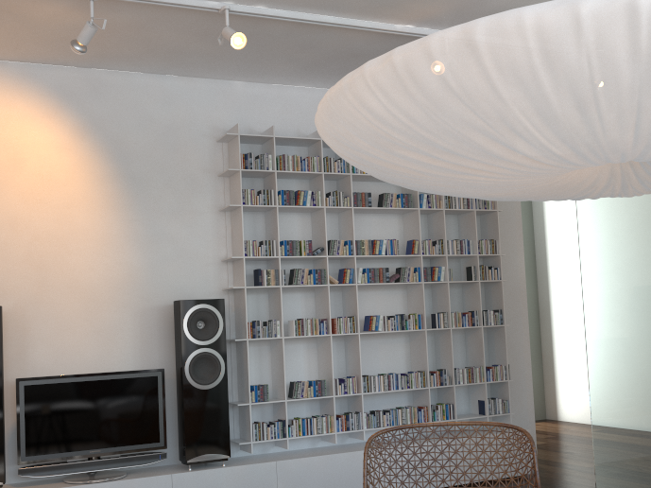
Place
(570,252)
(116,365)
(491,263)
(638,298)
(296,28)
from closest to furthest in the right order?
(638,298) < (296,28) < (116,365) < (491,263) < (570,252)

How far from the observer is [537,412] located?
9035mm

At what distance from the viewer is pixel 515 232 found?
6424 millimetres

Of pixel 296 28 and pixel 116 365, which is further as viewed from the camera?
pixel 116 365

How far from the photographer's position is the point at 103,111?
17.2 ft

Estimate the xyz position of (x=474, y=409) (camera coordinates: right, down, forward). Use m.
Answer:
(1.09, 1.21, 6.01)

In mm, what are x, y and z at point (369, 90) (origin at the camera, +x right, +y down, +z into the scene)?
(89, -307, 1678)

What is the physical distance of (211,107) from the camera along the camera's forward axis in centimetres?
553

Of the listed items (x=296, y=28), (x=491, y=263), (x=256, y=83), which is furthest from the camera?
(x=491, y=263)

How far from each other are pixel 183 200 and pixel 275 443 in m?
1.68

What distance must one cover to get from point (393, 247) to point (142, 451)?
212 cm

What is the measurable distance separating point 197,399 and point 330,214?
1.62 meters

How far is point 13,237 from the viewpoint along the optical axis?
4937 mm

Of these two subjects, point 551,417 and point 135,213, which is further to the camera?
point 551,417

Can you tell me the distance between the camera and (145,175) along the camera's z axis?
5.30 meters

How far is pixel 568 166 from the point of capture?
1.83 metres

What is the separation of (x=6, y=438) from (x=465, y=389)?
10.3 feet

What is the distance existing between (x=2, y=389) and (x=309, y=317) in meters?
2.00

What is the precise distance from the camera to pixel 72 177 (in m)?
5.11

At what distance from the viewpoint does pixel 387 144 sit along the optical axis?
1831 mm

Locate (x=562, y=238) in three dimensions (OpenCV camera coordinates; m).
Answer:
(2.53, -0.06, 8.85)

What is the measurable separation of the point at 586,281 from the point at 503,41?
2567 millimetres

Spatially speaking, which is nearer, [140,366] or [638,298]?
[638,298]
